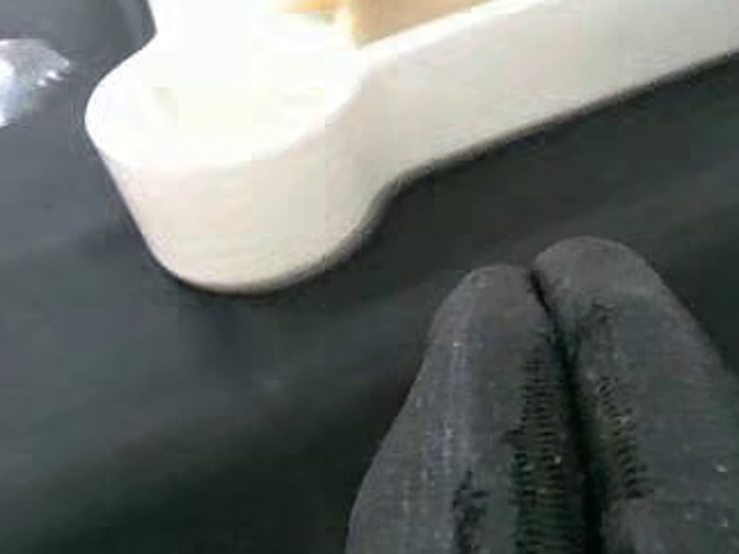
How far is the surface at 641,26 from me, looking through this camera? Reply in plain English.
Seen from the camera, the surface at 641,26 lies at a depth of 189 mm.
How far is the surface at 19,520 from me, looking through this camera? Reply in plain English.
Seen from the camera, the surface at 19,520 lies at a depth of 185 mm.
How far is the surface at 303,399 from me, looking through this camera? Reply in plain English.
Seen from the camera, the surface at 303,399 lies at a depth of 174 mm.
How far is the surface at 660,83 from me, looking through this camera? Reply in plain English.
Seen from the camera, the surface at 660,83 lies at a depth of 185 mm.
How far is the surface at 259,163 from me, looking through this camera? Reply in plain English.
Seen from the camera, the surface at 259,163 lies at a depth of 186 mm.
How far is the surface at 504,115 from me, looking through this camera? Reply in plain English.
Seen from the camera, the surface at 504,115 lies at a depth of 188 mm.
